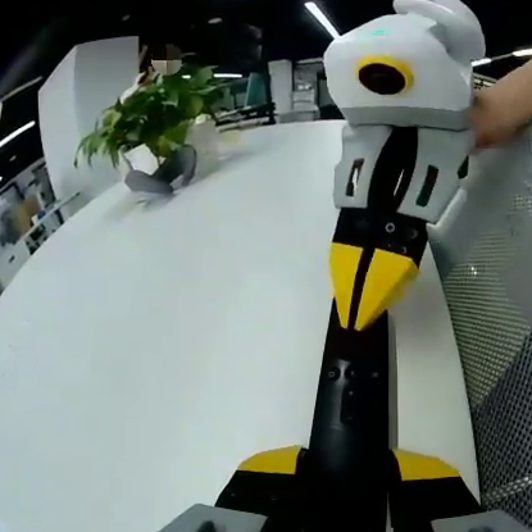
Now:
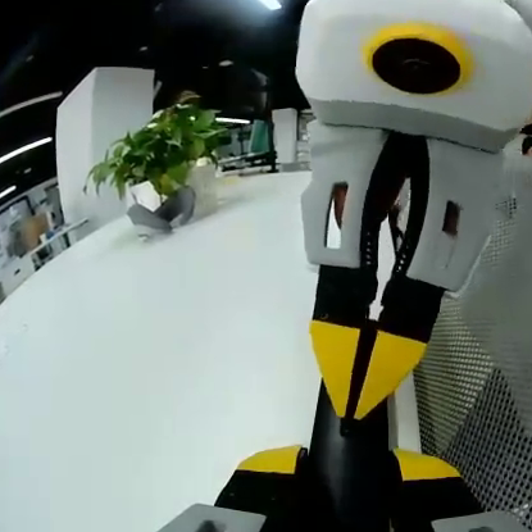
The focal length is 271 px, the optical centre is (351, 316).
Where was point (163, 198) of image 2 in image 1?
[161, 159]
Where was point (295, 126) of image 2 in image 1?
[290, 76]
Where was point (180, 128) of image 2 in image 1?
[175, 88]
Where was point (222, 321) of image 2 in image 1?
[246, 290]
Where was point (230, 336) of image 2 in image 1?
[258, 307]
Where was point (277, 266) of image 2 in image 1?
[296, 225]
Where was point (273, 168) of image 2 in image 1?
[271, 119]
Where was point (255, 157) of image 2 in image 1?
[251, 109]
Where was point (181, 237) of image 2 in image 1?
[184, 199]
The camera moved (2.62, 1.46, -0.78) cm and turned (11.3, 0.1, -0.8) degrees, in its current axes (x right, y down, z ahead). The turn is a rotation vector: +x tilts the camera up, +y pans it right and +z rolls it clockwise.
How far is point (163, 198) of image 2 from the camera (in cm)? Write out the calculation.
In image 1: (161, 159)
Lens distortion: too large to triangulate
Depth by eye ~ 47.7 cm
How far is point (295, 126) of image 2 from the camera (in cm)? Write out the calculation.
In image 1: (290, 76)
Lens distortion: too large to triangulate
Depth by eye ~ 474.6 cm
